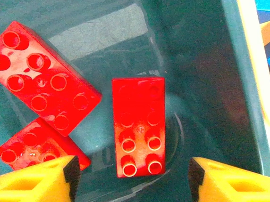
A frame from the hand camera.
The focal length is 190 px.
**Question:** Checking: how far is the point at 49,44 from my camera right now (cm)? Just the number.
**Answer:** 11.9

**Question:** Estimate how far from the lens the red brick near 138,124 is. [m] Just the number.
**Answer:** 0.113

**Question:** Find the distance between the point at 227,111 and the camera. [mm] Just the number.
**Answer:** 85

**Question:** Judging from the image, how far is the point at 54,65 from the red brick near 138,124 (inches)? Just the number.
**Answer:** 2.3

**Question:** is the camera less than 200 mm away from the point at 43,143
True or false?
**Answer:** True.

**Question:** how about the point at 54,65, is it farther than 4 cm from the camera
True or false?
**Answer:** True.

